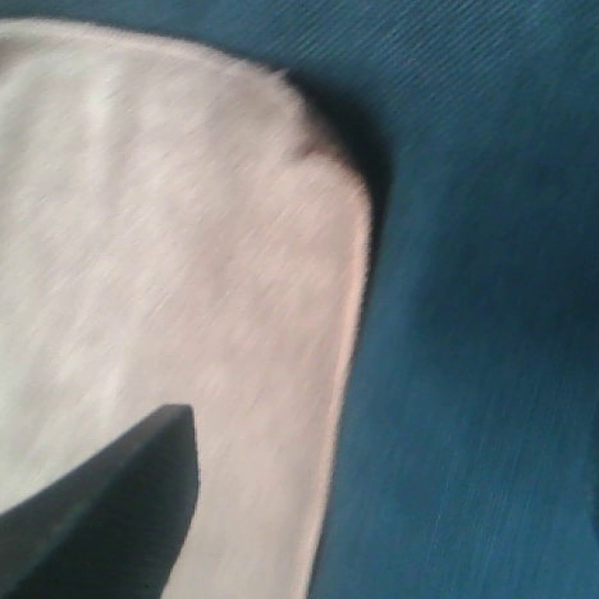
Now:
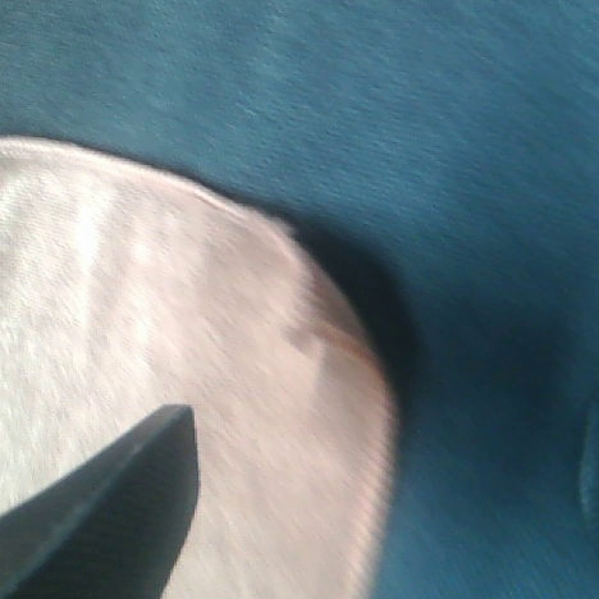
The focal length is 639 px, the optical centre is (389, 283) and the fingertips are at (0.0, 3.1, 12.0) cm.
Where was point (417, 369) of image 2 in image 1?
[389, 187]
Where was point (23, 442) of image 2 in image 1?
[41, 301]
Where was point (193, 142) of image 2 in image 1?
[197, 10]
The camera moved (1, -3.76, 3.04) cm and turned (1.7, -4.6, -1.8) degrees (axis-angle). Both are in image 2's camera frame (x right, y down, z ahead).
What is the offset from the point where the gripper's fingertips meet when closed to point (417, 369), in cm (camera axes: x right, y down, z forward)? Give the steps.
Same point in image 1: (389, 187)
Lens distortion: small
Without the rotation = (389, 187) rotated by (-1.7, 4.6, 1.8) degrees = (443, 207)
Disparity in y = 207 - 369 = -162 px
Pixels from centre = 207 - 283 = -76 px
Depth = (focal length * move down - pixels from centre * move ahead) / disparity = (639 * (-3.76) - (-76) * 3.04) / (-162) = (-2402.64 - (-231.04)) / (-162) = -2171.6 / (-162) = 13.4 cm
Right of the camera = (x - centre x) * depth / focal length = (417 - 389) * 13.4 / 639 = 0.6 cm
Down from the camera = (y - centre y) * depth / focal length = (369 - 283) * 13.4 / 639 = 1.8 cm
From the fingertips = (right, down, depth) - fingertips = (0.6, 1.8, 13.4) - (0.0, 3.1, 12.0) = (0.6, -1.3, 1.4) cm
Between the fingers? no
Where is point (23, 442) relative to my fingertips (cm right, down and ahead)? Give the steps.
Same point in image 1: (41, 301)
Lens distortion: small
Without the rotation = (41, 301) rotated by (-1.7, 4.6, 1.8) degrees = (104, 309)
Disparity in y = 309 - 442 = -133 px
Pixels from centre = 309 - 283 = 26 px
Depth = (focal length * move down - pixels from centre * move ahead) / disparity = (639 * (-3.76) - 26 * 3.04) / (-133) = (-2402.64 - 79.04) / (-133) = -2481.68 / (-133) = 18.7 cm
Right of the camera: about -10.6 cm
Down from the camera: about 4.6 cm
From the fingertips = (right, down, depth) - fingertips = (-10.6, 4.6, 18.7) - (0.0, 3.1, 12.0) = (-10.6, 1.5, 6.7) cm
Between the fingers? no
